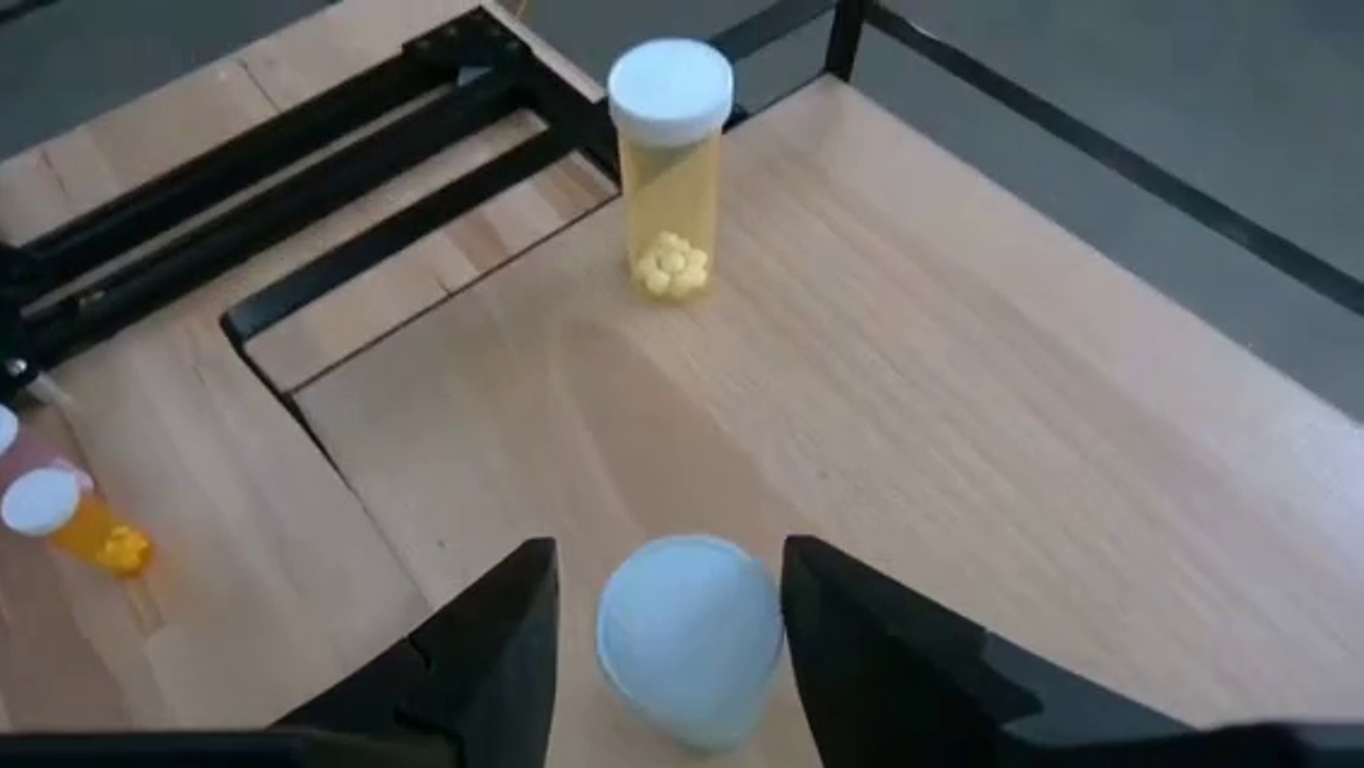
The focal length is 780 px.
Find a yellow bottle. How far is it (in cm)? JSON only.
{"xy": [56, 514], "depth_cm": 29.9}
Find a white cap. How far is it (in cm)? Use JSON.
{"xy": [672, 75], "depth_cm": 16.5}
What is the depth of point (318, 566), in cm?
34.3
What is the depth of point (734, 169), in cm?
23.5
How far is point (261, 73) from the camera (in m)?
0.523
